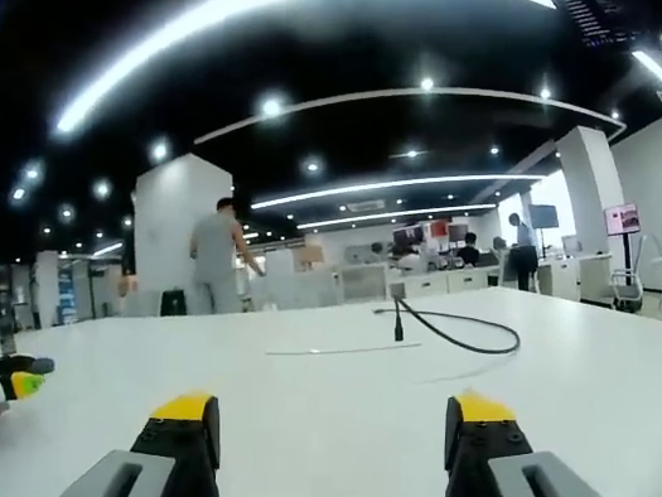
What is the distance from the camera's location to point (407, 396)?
0.835 ft

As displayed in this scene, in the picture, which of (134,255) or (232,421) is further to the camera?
(134,255)

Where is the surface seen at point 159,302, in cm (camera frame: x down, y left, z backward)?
(31.3, 106.5, -138.7)

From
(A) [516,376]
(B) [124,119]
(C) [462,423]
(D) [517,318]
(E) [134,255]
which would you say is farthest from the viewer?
(E) [134,255]

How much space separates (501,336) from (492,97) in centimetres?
354.9

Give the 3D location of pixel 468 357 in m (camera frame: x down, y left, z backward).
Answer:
(0.156, -0.202, -0.330)

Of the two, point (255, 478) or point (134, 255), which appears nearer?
point (255, 478)

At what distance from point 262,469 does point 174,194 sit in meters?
3.23

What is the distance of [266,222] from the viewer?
5.61 meters

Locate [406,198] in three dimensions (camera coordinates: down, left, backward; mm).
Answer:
(-1098, -1638, -5591)

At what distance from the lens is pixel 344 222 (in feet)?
19.49

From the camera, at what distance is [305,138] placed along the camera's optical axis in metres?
3.71

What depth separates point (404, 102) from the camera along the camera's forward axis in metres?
2.97

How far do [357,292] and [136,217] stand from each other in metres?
2.92

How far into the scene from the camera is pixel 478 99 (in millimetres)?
2693

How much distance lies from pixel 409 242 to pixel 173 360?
5086 millimetres

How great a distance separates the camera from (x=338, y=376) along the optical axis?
1.130 ft

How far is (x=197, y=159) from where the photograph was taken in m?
2.87

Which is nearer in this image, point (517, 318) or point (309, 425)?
point (309, 425)

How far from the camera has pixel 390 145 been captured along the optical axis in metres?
4.08

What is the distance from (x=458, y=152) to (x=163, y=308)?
5.01m

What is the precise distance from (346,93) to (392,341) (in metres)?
2.97

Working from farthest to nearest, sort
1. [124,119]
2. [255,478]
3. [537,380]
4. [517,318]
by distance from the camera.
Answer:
[124,119]
[517,318]
[537,380]
[255,478]
